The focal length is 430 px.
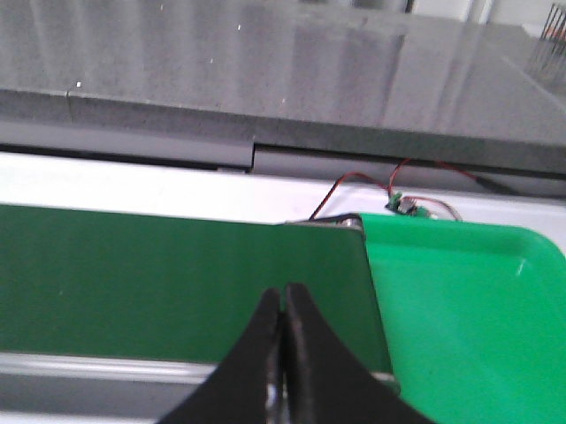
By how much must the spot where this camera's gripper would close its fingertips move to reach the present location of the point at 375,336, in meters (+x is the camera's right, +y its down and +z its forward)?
(0.066, 0.066, 0.200)

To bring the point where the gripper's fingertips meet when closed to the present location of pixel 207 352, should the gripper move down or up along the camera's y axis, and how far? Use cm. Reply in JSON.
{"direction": "down", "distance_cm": 7.1}

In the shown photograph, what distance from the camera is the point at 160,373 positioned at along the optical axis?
29.1cm

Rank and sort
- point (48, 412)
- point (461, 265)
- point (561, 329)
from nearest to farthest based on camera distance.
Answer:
point (48, 412) < point (561, 329) < point (461, 265)

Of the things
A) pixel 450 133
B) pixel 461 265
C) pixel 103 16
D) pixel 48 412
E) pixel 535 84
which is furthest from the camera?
pixel 103 16

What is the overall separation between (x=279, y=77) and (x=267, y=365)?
23.73 inches

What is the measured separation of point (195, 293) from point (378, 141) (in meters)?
0.321

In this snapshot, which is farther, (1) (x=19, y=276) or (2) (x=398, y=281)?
(2) (x=398, y=281)

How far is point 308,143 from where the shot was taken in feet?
1.818

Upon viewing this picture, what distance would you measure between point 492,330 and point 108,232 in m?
0.363

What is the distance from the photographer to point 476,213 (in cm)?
57.0

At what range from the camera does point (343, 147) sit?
55.5 cm

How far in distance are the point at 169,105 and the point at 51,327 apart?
1.000ft

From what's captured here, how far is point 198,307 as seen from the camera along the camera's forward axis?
32.6 centimetres

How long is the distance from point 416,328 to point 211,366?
210mm

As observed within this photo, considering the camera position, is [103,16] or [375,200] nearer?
[375,200]

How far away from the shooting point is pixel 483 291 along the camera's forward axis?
458 mm

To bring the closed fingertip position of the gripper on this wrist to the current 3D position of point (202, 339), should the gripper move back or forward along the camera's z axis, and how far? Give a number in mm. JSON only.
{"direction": "forward", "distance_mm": 188}

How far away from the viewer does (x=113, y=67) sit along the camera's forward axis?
23.57 inches

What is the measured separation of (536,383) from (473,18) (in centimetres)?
91.4

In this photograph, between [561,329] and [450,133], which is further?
[450,133]

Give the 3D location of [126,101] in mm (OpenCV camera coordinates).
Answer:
(-184, -121, 525)

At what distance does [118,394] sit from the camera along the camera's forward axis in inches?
12.29

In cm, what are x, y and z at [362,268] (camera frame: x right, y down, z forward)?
(7.0, 5.7, 37.2)

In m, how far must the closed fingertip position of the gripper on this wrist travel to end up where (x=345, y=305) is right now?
0.233

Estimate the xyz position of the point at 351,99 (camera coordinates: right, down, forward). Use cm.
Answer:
(9.8, -14.1, 60.1)

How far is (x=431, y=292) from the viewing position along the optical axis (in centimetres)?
44.9
